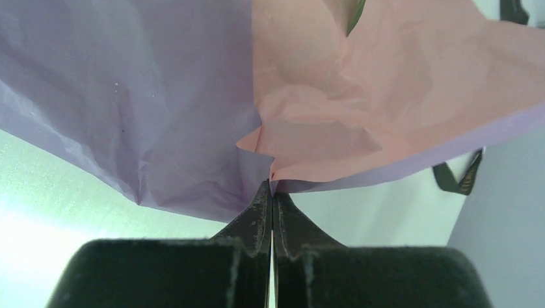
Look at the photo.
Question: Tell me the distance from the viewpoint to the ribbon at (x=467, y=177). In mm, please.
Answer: around 465 mm

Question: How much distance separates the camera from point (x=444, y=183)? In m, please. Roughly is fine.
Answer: around 0.42 m

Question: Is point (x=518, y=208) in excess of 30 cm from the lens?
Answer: yes

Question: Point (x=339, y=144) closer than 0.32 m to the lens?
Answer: yes

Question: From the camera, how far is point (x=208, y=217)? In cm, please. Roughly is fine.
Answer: around 19 cm

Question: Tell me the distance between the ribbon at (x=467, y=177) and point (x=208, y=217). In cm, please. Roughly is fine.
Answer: around 46 cm

